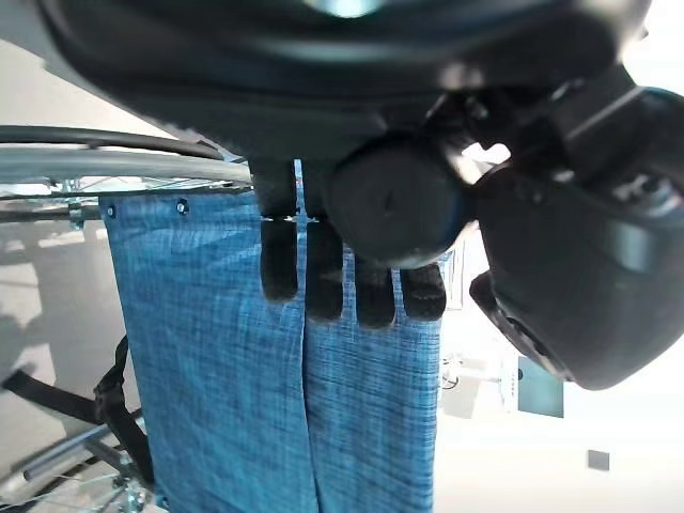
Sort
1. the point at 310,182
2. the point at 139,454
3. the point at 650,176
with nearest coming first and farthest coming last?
the point at 650,176 → the point at 310,182 → the point at 139,454

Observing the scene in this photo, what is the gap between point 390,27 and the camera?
0.156ft

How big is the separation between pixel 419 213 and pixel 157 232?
15.09 inches

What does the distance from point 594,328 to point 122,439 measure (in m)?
0.819

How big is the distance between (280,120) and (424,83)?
1.11 inches

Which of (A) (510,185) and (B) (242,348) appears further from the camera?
(B) (242,348)

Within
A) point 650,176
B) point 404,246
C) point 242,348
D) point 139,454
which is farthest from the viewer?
point 139,454

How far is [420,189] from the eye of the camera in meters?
0.074

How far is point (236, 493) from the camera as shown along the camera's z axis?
0.404 metres

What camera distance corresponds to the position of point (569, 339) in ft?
0.225

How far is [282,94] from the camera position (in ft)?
0.186

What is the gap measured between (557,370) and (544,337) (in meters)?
0.011

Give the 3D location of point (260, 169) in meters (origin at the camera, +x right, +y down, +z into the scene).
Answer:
(-0.034, -0.035, 0.113)

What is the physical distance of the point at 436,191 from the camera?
73mm

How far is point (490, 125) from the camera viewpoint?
65 mm

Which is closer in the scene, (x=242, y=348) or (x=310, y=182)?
(x=310, y=182)

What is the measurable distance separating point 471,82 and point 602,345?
5.6cm

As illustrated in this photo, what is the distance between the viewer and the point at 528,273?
6.8cm

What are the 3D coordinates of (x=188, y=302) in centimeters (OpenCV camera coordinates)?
(-19.9, 4.0, 38.2)

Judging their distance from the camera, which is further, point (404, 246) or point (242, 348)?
point (242, 348)

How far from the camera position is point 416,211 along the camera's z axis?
0.248 ft

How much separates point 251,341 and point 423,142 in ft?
1.045

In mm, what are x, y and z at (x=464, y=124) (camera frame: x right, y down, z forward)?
(23, -31, 69)
